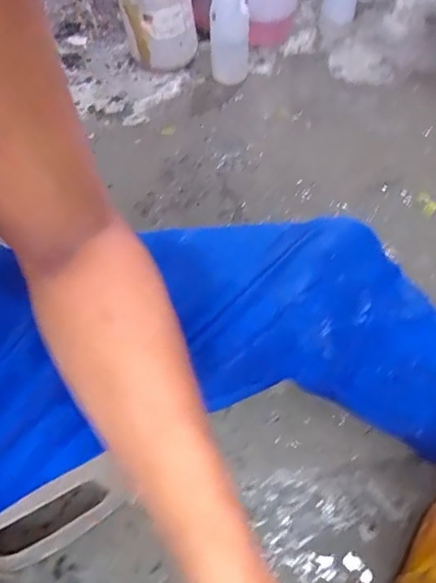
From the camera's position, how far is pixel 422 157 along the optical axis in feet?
3.391

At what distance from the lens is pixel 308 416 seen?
0.700m

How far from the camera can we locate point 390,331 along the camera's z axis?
47.3cm

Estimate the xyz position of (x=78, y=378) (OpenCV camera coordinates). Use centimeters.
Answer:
(-8.7, 5.4, 32.2)

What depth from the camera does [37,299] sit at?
337 millimetres

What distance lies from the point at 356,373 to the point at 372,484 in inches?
9.77

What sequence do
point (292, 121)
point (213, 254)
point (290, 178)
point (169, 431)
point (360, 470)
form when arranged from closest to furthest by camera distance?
point (169, 431) < point (213, 254) < point (360, 470) < point (290, 178) < point (292, 121)

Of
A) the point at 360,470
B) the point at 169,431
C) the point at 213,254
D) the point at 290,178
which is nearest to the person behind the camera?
the point at 169,431

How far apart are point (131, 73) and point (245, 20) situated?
0.969 feet

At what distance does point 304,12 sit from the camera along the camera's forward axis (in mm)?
1327

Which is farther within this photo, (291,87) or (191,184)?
(291,87)

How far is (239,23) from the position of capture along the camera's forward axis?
40.77 inches

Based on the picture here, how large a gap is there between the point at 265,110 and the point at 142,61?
12.19 inches

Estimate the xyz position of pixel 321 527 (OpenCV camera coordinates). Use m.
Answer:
(0.127, 0.285, 0.628)

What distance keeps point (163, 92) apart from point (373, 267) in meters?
0.819

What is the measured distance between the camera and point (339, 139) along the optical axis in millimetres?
1000

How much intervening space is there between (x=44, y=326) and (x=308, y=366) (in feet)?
0.779

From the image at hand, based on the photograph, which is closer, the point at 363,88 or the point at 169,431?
the point at 169,431

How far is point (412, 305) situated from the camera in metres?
0.486

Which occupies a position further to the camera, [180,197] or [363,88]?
[363,88]

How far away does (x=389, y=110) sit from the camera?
1.034m

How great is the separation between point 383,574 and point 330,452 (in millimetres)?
145

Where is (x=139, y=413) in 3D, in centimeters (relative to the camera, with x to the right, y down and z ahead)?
(-4.4, 6.8, 29.0)
